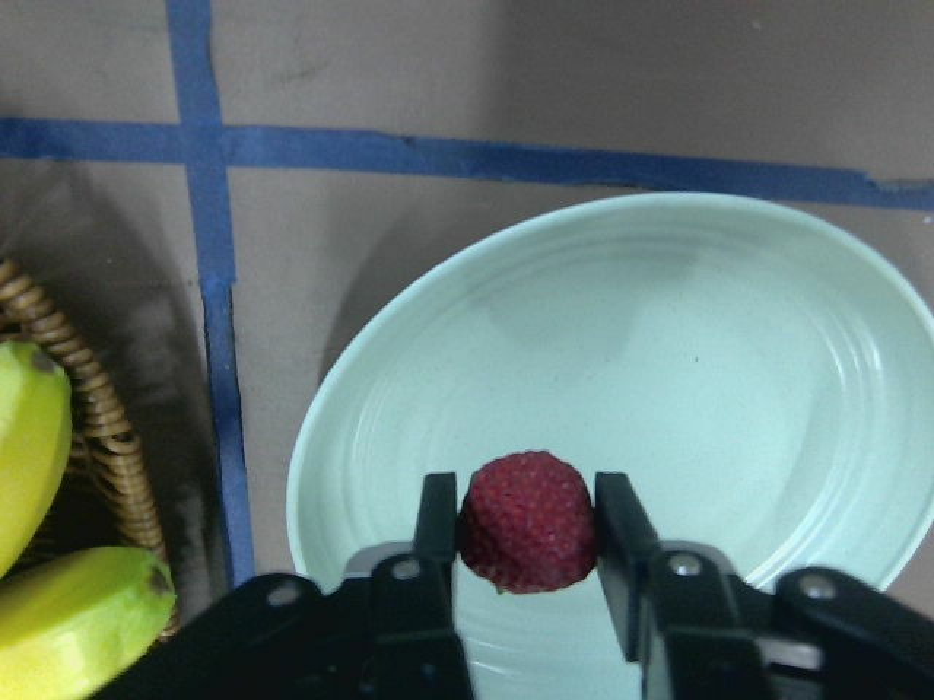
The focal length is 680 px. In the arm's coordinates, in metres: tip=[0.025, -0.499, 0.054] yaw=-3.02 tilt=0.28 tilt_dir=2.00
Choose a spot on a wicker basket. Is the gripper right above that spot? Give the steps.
Wicker basket: at (105, 503)
Where the gripper would land: (527, 513)
Error right in the image ≈ -0.109 m
Error up in the image ≈ -0.009 m
Image right, in the arm's axes = (cos(yaw), sin(yaw)) = (cos(-3.02), sin(-3.02)) = (-0.993, -0.121)
Image up, in the arm's axes = (-sin(yaw), cos(yaw)) = (0.121, -0.993)
Move = error right × image right + error up × image up = -0.109 × (-0.993, -0.121) + (-0.009) × (0.121, -0.993) = (0.107, 0.022) m
Goal = tip + move = (0.025, -0.499) + (0.107, 0.022) = (0.132, -0.477) m
Length of the move = √(0.107² + 0.022²) = 0.109 m
Lined up (within 0.02 m)? 0.109 ≥ 0.02, so no
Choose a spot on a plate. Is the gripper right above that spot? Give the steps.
Plate: at (715, 349)
Where the gripper would land: (527, 513)
Error right in the image ≈ 0.061 m
Error up in the image ≈ 0.015 m
Image right, in the arm's axes = (cos(yaw), sin(yaw)) = (cos(-3.02), sin(-3.02)) = (-0.993, -0.121)
Image up, in the arm's axes = (-sin(yaw), cos(yaw)) = (0.121, -0.993)
Move = error right × image right + error up × image up = 0.061 × (-0.993, -0.121) + 0.015 × (0.121, -0.993) = (-0.059, -0.022) m
Goal = tip + move = (0.025, -0.499) + (-0.059, -0.022) = (-0.034, -0.521) m
Length of the move = √((-0.059)² + (-0.022)²) = 0.063 m
Lined up (within 0.02 m)? 0.063 ≥ 0.02, so no
